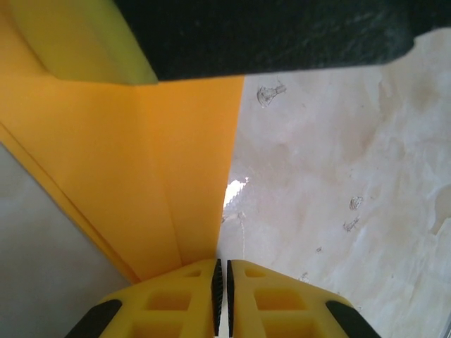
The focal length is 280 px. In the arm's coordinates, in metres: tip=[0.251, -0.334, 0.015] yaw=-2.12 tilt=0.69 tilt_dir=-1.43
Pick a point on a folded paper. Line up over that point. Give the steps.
Folded paper: pixel (163, 177)
Where the gripper would land: (219, 269)
Error right in the picture: about -0.020 m
Error up in the picture: about 0.033 m
Picture right, in the arm's axes = (cos(yaw), sin(yaw)) = (cos(-2.12), sin(-2.12)) = (-0.522, -0.853)
Picture up, in the arm's axes = (-sin(yaw), cos(yaw)) = (0.853, -0.522)
Move = error right * picture right + error up * picture up = -0.020 * (-0.522, -0.853) + 0.033 * (0.853, -0.522) = (0.039, 0.000) m
Goal = tip + move = (0.251, -0.334) + (0.039, 0.000) = (0.290, -0.334) m
Length of the move = sqrt(0.039^2 + 0.000^2) = 0.039 m
Lined up before moving (within 0.02 m)? 0.039 >= 0.02, so no
